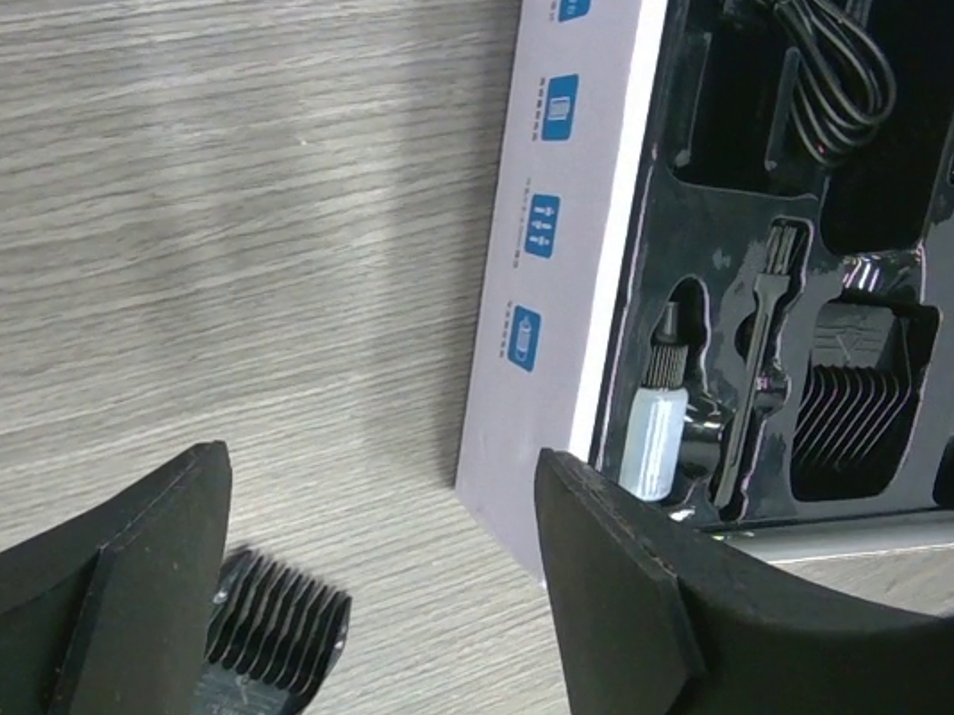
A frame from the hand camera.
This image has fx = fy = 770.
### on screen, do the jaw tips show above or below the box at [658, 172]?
Below.

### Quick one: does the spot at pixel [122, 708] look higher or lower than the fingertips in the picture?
Lower.

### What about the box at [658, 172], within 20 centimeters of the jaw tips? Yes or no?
Yes.

